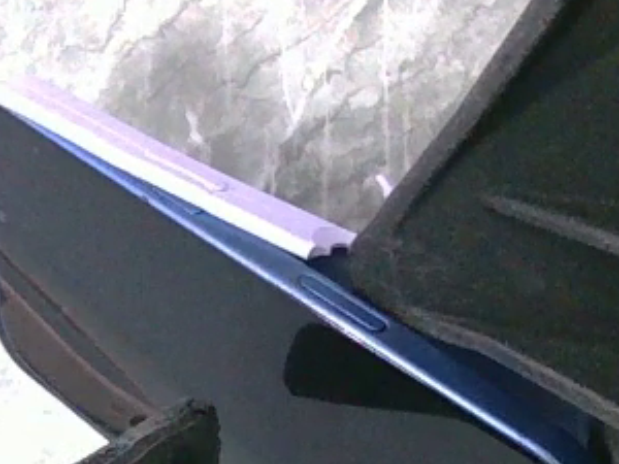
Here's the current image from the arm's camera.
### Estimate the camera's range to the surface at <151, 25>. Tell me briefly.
Close to 9.2 inches.

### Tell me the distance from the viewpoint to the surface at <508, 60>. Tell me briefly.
Looks like 4.1 inches.

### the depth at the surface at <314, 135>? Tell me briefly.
Maybe 8.2 inches.

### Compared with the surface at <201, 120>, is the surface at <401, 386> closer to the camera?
Yes

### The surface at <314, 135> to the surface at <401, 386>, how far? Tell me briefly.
roughly 3.4 inches

